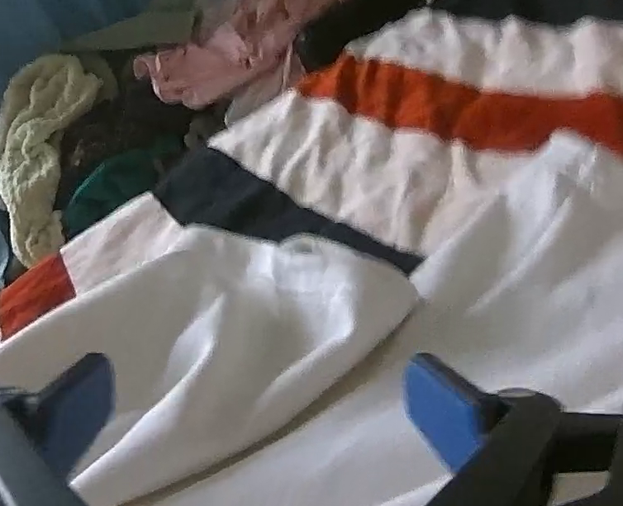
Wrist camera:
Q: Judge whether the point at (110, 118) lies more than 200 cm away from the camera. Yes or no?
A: No
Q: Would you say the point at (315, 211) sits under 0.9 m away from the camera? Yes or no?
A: Yes
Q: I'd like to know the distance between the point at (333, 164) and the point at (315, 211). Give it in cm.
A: 6.9 cm
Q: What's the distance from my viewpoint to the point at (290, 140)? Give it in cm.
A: 59.1 cm
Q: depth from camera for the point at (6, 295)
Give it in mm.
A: 597 mm
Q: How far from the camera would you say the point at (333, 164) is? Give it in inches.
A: 20.6 in
